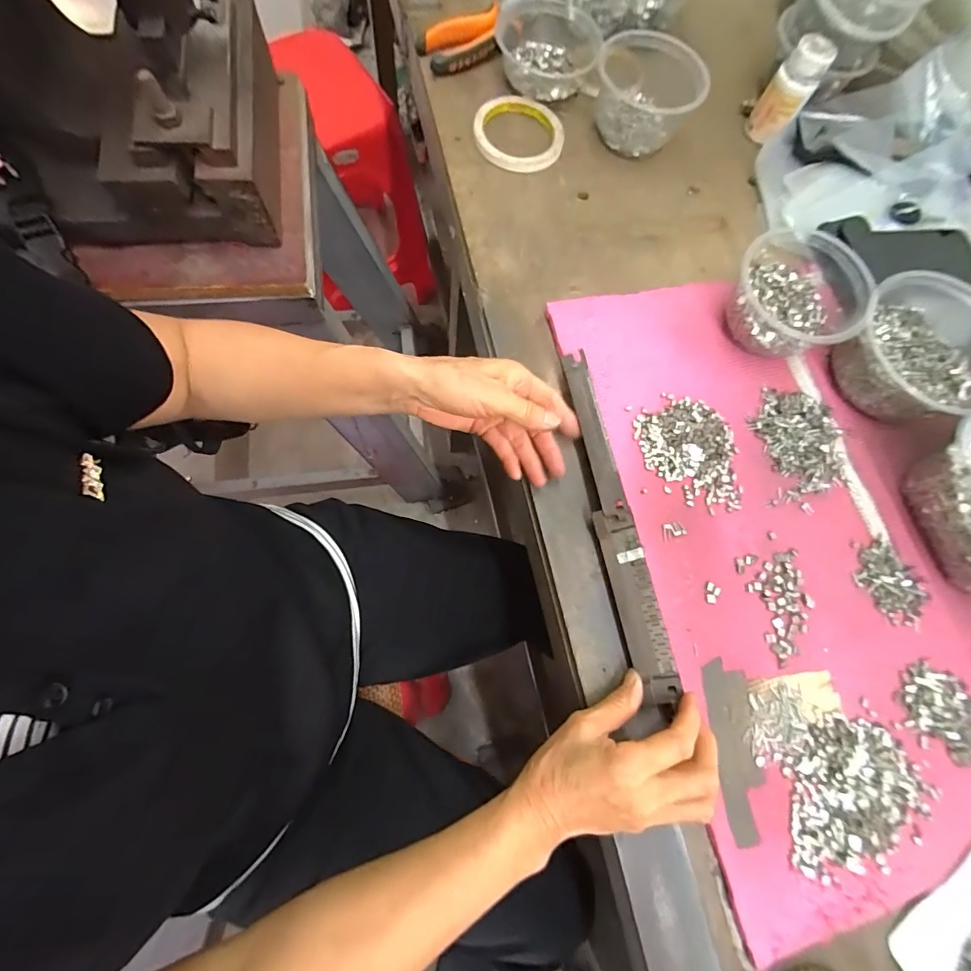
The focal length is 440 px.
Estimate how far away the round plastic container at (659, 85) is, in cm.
48.0
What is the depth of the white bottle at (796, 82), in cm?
47.9
